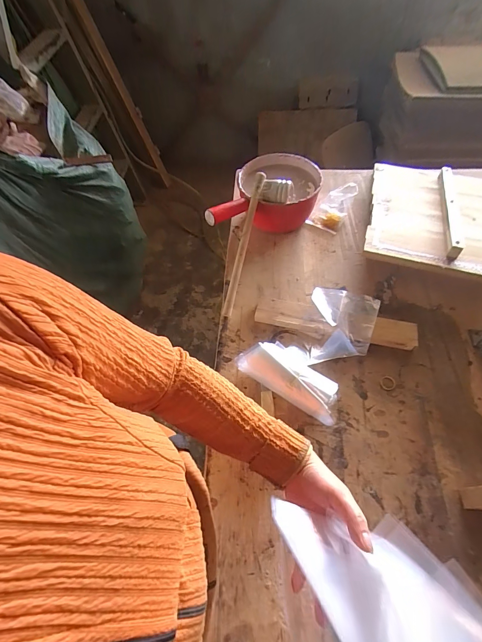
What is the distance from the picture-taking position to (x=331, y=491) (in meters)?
0.34

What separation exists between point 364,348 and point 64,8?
1.45 m

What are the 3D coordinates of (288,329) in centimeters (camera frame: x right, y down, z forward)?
(9.2, 1.7, 60.9)

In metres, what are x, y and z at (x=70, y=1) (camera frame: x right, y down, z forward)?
(-0.554, -1.043, 1.020)

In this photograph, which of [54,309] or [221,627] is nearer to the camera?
[54,309]

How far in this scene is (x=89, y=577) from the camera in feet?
0.54

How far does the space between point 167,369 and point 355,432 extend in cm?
33.4

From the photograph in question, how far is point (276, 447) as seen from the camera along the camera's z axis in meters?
0.38

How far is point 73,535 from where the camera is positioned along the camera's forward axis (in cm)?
16.2

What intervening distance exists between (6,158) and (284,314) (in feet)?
2.62

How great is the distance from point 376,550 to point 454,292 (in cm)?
50.7

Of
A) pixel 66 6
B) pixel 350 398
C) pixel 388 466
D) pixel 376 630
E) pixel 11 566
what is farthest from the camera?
pixel 66 6

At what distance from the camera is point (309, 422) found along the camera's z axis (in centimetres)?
51.9

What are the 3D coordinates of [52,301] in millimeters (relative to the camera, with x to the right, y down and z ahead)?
(-125, -13, 208)

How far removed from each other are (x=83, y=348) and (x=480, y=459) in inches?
22.49

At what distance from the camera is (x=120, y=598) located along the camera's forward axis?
0.573 ft

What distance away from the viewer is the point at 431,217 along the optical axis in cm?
69.9

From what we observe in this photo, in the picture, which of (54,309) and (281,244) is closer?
(54,309)

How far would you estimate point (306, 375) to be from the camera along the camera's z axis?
523 millimetres

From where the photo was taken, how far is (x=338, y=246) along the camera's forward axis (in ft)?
2.38

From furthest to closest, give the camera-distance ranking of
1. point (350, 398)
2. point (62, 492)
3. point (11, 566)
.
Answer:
point (350, 398) → point (62, 492) → point (11, 566)

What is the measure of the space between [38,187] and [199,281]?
2.834 ft

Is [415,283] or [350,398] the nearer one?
[350,398]
